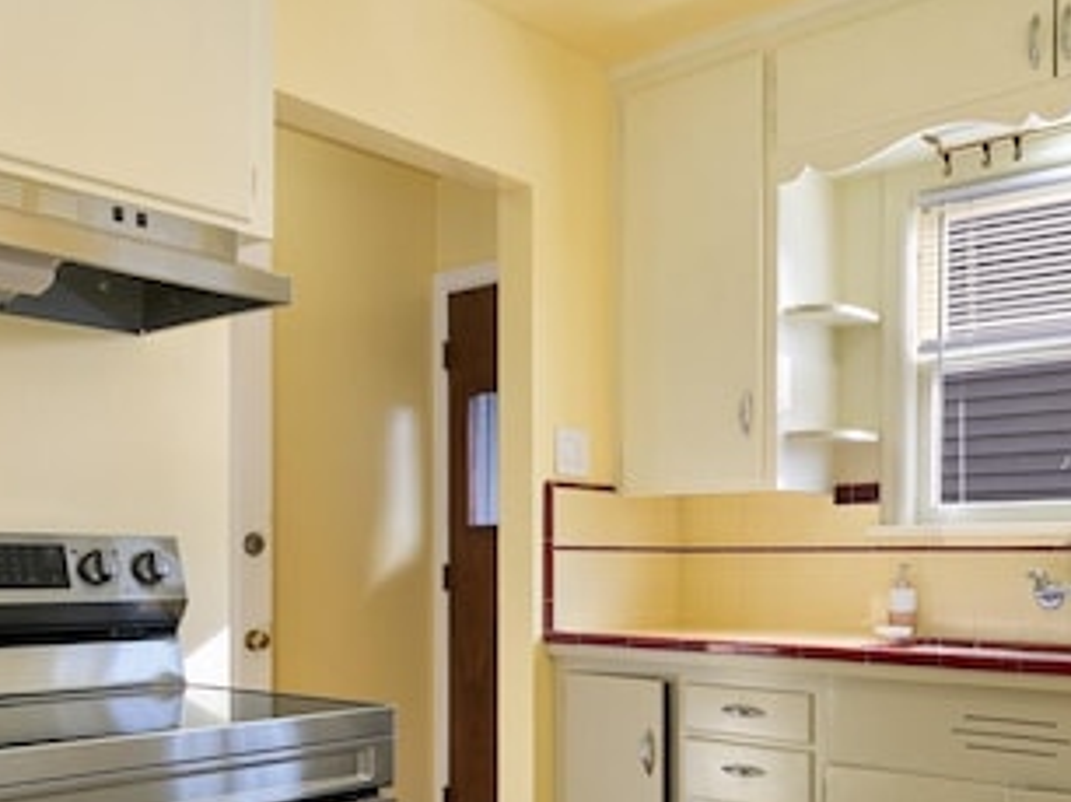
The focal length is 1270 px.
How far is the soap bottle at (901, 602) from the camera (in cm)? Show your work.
Edge pixels: (907, 565), (899, 641)
Physical span ≈ 18.5 cm
Apparent span = √((907 − 899)² + (641 − 565)²) = 76 px
Distance = focal length × physical span ÷ apparent span = 1270 × 18.5 ÷ 76 = 309.1 cm
